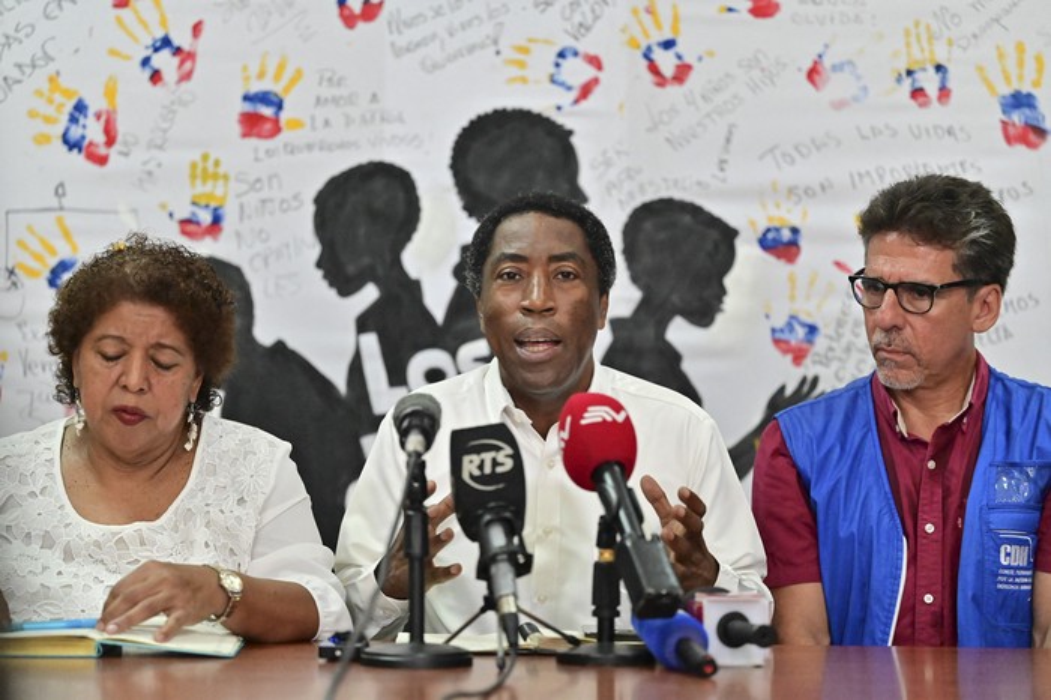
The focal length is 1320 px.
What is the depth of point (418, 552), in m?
2.135
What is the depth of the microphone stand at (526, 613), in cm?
230.1
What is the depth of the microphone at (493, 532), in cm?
198.7
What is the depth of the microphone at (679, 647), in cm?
212.3
